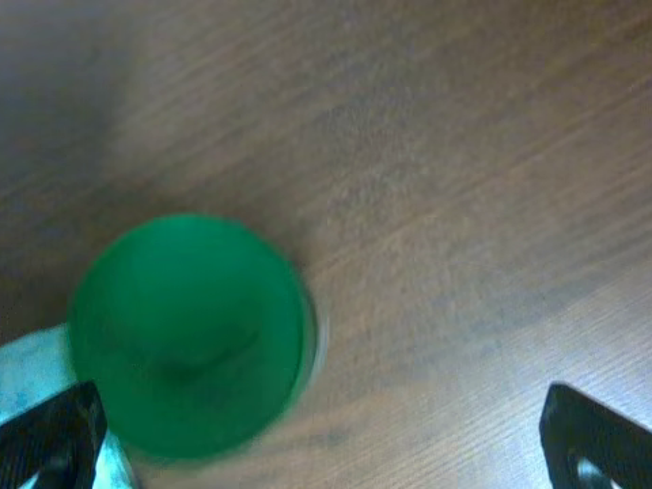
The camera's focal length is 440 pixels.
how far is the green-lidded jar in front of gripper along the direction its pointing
~2.3 cm
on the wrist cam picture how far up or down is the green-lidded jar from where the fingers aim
0.3 cm up
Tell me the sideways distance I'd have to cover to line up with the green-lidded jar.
3.4 cm to the left
